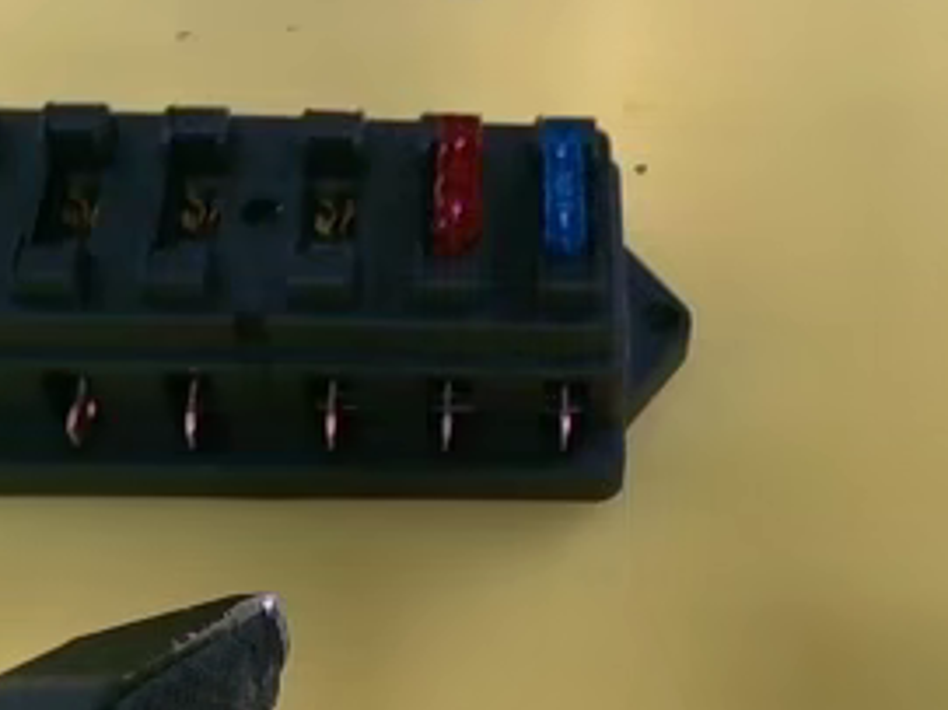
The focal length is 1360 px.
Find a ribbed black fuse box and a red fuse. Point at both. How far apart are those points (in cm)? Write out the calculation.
Ribbed black fuse box: pixel (183, 299), depth ≈ 16.1 cm
Red fuse: pixel (456, 204), depth ≈ 16.6 cm
Difference across the image ≈ 3.4 cm
Depth difference = 16.6 - 16.1 = 0.5 cm
Distance = √(difference across the image² + depth difference²) = √(3.4² + 0.5²) = 3.4 cm
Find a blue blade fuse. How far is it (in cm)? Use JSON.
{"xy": [564, 141], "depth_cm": 17.2}
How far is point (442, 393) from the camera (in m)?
0.170
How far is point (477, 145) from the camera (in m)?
0.171
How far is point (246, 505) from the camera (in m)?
0.181
